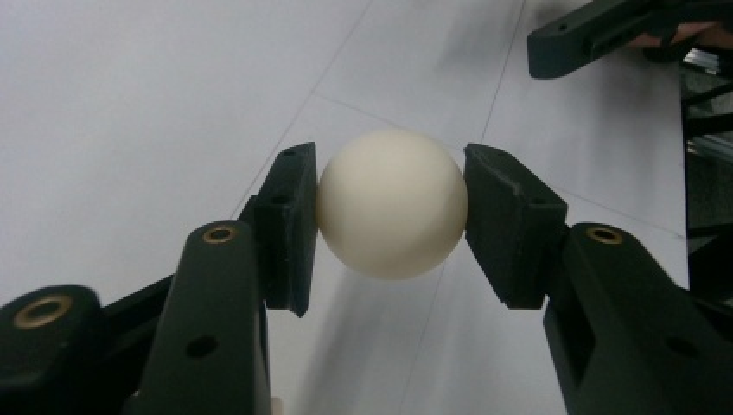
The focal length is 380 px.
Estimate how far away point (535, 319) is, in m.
0.154
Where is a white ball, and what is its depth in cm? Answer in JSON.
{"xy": [393, 194], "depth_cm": 7.7}
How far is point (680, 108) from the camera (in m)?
0.227
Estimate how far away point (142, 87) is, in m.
0.188
